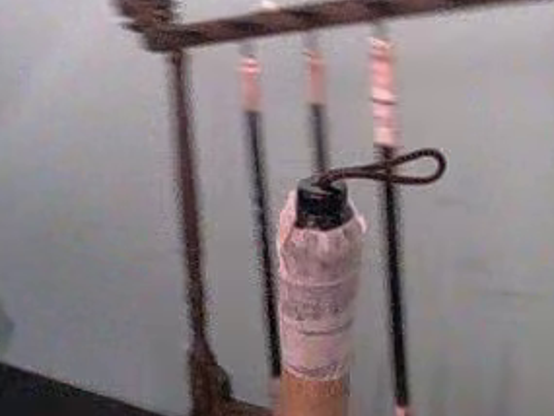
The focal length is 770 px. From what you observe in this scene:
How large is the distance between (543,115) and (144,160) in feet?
1.208

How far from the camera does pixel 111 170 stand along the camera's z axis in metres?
0.727

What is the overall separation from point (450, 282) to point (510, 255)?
4.9 centimetres

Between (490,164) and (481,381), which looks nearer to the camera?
(490,164)

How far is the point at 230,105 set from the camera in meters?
0.612

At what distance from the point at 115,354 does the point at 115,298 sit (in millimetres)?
63

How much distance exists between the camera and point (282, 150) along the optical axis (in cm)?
58.4

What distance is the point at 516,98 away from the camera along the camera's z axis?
45.8 centimetres

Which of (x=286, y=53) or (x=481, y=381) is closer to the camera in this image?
(x=481, y=381)

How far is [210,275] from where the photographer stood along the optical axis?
0.660 m

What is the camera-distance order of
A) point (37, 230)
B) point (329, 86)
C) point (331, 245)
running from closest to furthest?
point (331, 245) → point (329, 86) → point (37, 230)

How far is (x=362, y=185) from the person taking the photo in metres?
0.541

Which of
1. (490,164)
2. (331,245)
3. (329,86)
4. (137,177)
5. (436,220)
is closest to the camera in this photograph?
(331,245)

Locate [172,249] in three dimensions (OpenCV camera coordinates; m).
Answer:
(-0.095, 0.038, 0.692)

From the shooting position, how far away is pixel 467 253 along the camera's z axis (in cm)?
49.9

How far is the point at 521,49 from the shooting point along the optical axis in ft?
1.474

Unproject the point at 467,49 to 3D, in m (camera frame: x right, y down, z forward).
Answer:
(0.117, -0.098, 0.471)

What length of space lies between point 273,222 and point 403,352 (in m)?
0.227

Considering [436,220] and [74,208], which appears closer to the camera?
[436,220]

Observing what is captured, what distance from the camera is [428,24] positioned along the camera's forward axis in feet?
1.589

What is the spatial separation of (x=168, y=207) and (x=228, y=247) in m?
0.079

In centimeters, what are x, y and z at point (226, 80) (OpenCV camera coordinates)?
(-4.0, -10.1, 61.0)

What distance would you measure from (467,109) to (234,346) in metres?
0.299
